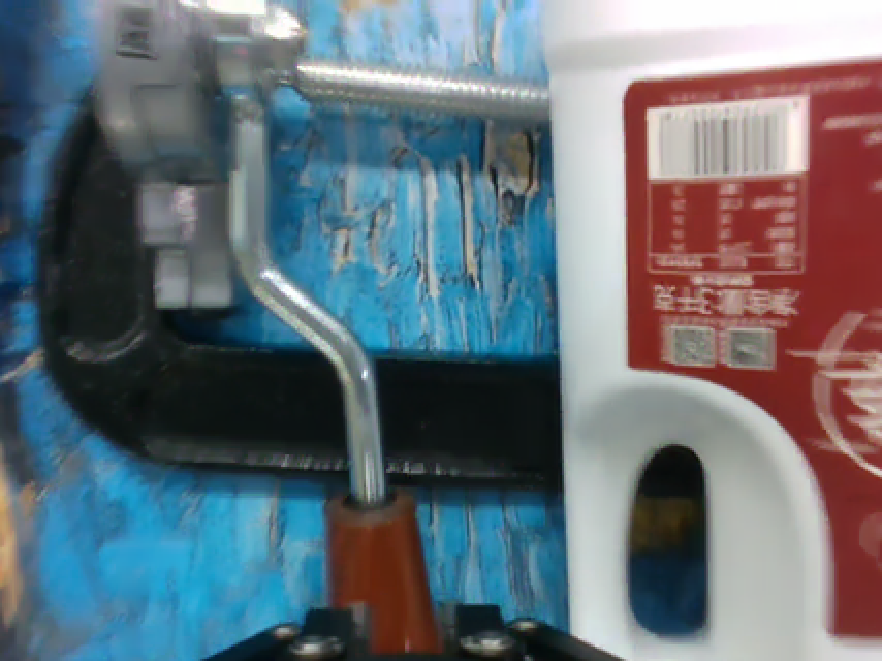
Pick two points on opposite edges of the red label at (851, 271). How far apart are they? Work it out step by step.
Real size ≈ 13.5 cm
Edge pixels: (849, 65), (855, 635)
Size in pixels = √((855 − 849)² + (635 − 65)²) = 570 px
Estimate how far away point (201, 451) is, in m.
0.310
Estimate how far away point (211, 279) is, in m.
0.283
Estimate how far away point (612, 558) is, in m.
0.286
